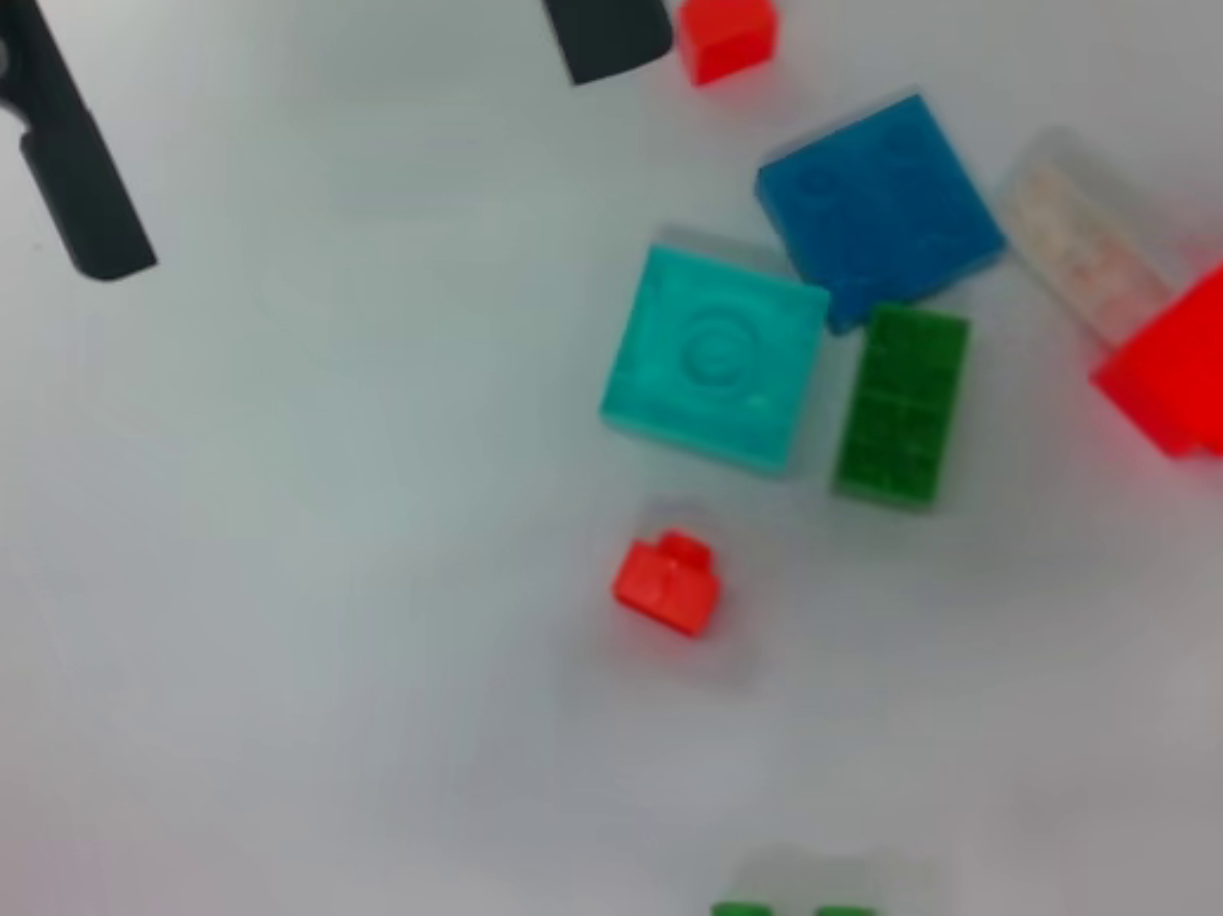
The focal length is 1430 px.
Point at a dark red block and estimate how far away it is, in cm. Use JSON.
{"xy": [1174, 377], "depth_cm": 22.8}
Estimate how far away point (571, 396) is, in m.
0.25
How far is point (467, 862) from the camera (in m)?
0.23
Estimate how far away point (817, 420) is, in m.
0.24
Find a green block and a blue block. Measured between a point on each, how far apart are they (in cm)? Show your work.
Green block: at (916, 349), depth ≈ 23.7 cm
Blue block: at (878, 216), depth ≈ 24.6 cm
Offset across the image ≈ 2.3 cm
Depth offset = 24.6 - 23.7 = 0.9 cm
Total distance = √(offset across the image² + depth offset²) = √(2.3² + 0.9²) = 2.5 cm
